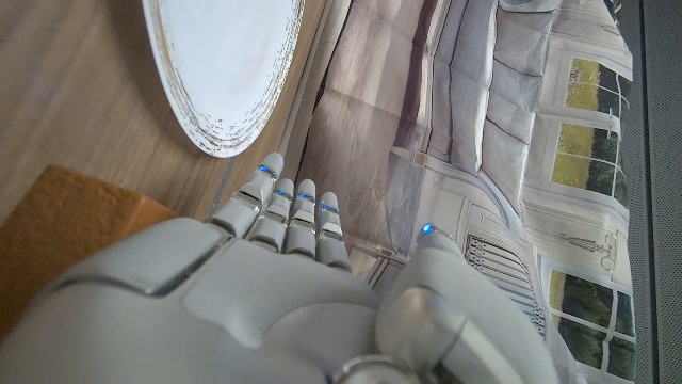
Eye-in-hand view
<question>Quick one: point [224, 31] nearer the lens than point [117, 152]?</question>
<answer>nope</answer>
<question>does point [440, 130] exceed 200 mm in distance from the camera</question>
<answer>yep</answer>
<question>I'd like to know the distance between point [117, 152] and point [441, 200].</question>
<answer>461 mm</answer>
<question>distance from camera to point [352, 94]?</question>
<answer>468 mm</answer>
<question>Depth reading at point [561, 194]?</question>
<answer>576 mm</answer>
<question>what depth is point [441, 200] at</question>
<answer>456 mm</answer>
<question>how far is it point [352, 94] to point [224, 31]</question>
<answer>317 mm</answer>
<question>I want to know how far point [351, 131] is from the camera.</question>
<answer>457 mm</answer>
